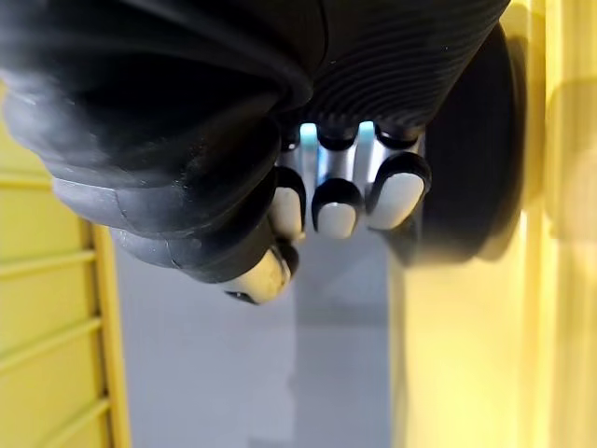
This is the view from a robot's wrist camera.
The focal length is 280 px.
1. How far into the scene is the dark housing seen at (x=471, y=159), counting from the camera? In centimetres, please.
16.2 cm.
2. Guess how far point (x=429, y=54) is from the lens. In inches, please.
2.5 in.
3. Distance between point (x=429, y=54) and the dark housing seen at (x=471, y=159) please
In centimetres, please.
12.2 cm.
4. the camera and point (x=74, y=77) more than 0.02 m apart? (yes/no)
Yes.
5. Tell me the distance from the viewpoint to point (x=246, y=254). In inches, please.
3.3 in.
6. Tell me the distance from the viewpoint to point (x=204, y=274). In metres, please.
0.082 m.
